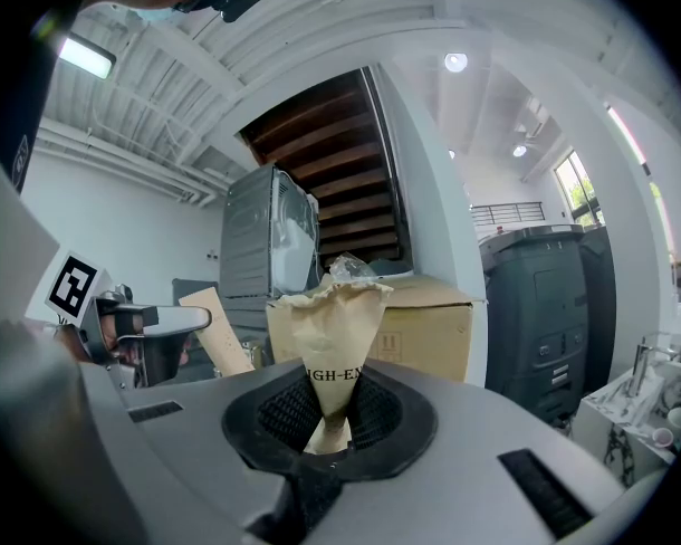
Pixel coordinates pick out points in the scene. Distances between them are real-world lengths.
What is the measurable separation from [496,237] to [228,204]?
1550mm

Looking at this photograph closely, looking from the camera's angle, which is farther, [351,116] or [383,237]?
[383,237]

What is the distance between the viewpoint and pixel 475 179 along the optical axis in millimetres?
3206

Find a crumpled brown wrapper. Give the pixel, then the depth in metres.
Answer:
(334, 331), 0.079 metres

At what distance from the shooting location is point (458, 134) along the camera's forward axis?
2.490 metres

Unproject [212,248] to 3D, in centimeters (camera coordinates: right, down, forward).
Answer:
(-187.5, -34.7, 212.7)

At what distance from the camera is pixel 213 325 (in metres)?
0.173

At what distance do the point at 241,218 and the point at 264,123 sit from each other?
1134mm

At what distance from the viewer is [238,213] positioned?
3.132ft

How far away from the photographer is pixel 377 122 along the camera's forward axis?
1.113 metres

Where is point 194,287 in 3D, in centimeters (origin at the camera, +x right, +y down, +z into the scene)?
(-177.3, 18.9, 168.6)

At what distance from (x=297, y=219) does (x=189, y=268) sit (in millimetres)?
1888

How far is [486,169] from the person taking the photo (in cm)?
293.5

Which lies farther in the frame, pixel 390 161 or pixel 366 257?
pixel 366 257

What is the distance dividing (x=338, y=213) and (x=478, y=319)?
5.639ft

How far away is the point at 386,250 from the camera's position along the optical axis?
87.19 inches

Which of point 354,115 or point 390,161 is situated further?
point 390,161

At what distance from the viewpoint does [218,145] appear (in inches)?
46.99
